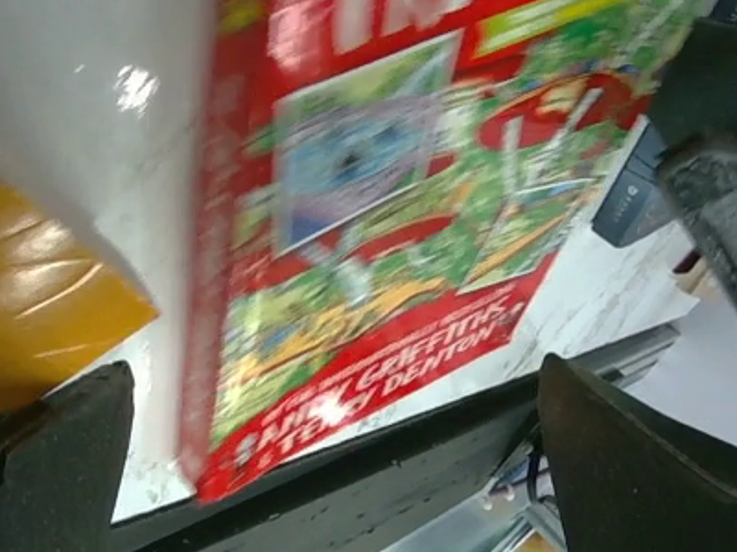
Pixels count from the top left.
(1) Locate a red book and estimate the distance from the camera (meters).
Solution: (422, 149), 0.146 m
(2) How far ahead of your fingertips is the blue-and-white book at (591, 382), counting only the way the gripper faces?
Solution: I can't see the blue-and-white book here.
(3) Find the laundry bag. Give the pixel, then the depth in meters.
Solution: I can't see the laundry bag here.
